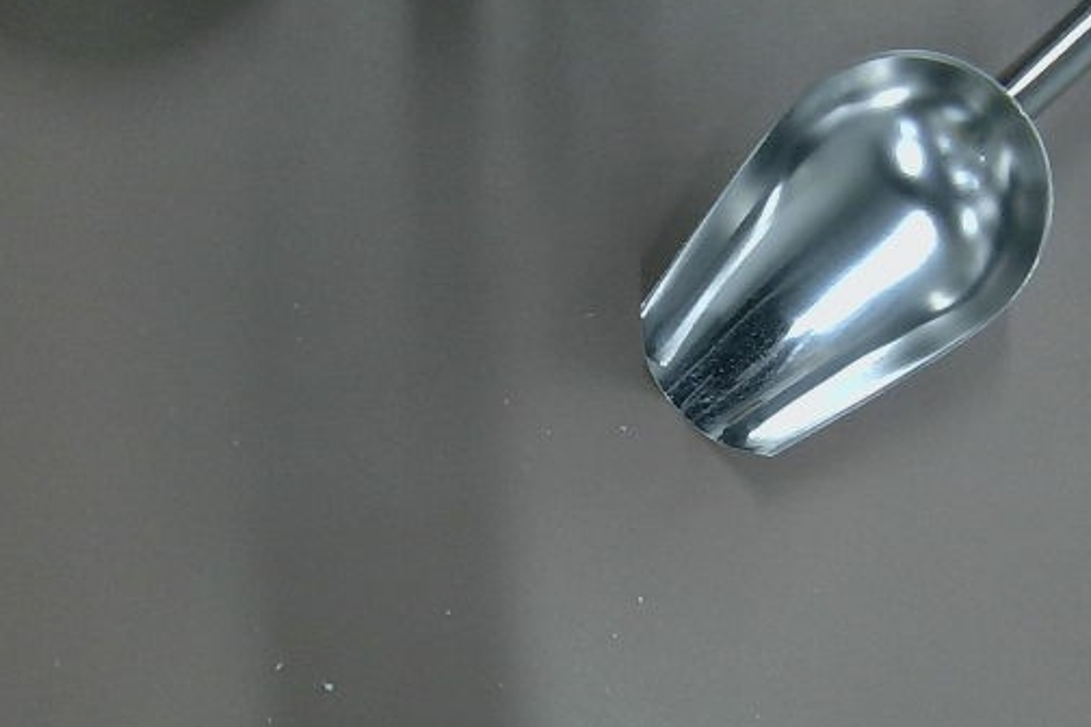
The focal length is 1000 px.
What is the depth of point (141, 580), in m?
0.36
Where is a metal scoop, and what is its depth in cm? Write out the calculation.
Location: (879, 228)
Edges: (827, 79), (1034, 266)
Span in pixels = √((1034 − 827)² + (266 − 79)²) = 279 px
Physical span ≈ 9.2 cm
Depth = focal length × physical span ÷ span in pixels = 1000 × 9.2 ÷ 279 = 33.0 cm
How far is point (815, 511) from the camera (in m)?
0.37
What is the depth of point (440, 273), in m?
0.36
